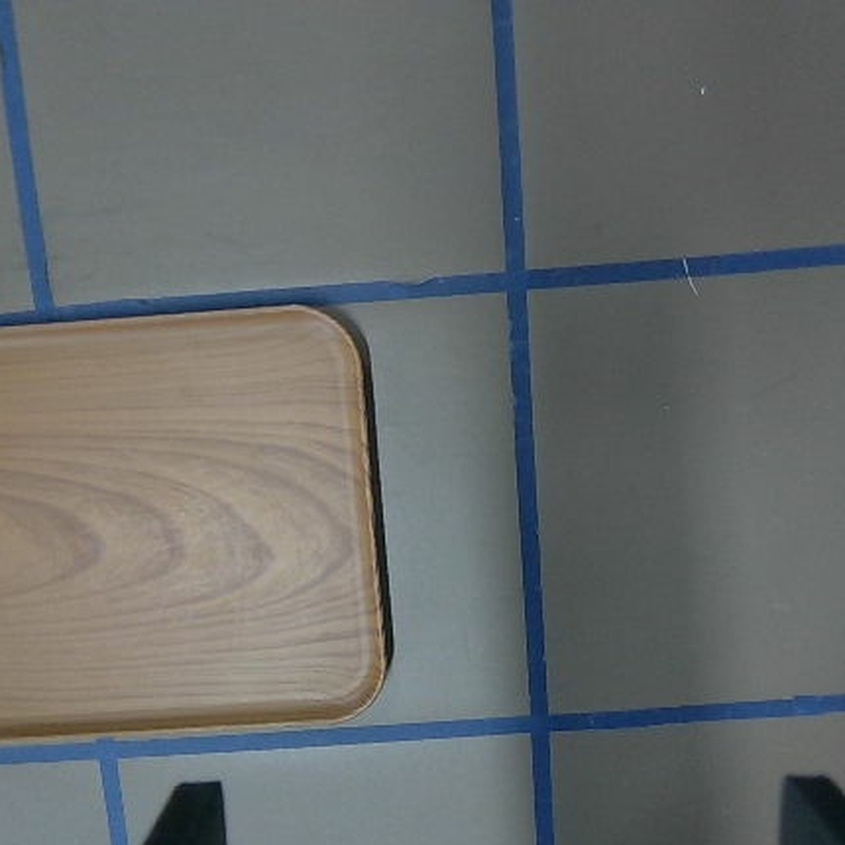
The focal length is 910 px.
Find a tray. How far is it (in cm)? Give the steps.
Position in the image: (91, 525)
Edge pixels: (70, 325), (99, 732)
Size in the image = √((99 - 70)² + (732 - 325)²) = 408 px
Actual size ≈ 22.5 cm
Distance = focal length × actual size / size in the image = 910 × 22.5 / 408 = 50.2 cm
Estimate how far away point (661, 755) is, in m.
0.505
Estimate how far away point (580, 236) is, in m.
0.458
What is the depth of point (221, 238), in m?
0.462
